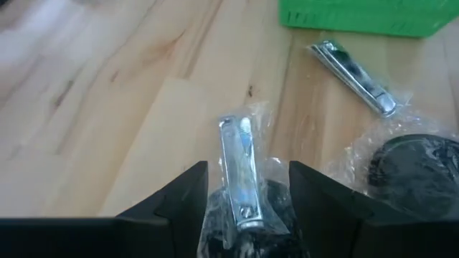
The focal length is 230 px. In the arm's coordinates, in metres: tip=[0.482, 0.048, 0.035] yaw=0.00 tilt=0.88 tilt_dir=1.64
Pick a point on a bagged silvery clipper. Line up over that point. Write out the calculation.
Bagged silvery clipper: at (237, 172)
Spot straight below the gripper: (252, 189)
Error right in the image ≈ -0.009 m
Error up in the image ≈ 0.011 m
Image right, in the arm's axes = (cos(yaw), sin(yaw)) = (cos(0.00), sin(0.00)) = (1.000, 0.000)
Image up, in the arm's axes = (-sin(yaw), cos(yaw)) = (0.000, 1.000)
Move = error right · image right + error up · image up = -0.009 · (1.000, 0.000) + 0.011 · (0.000, 1.000) = (-0.009, 0.011) m
Goal = tip + move = (0.482, 0.048) + (-0.009, 0.011) = (0.473, 0.059) m
Distance to move = √((-0.009)² + 0.011²) = 0.014 m
Lined up already (within 0.02 m)? 0.014 < 0.02, so yes
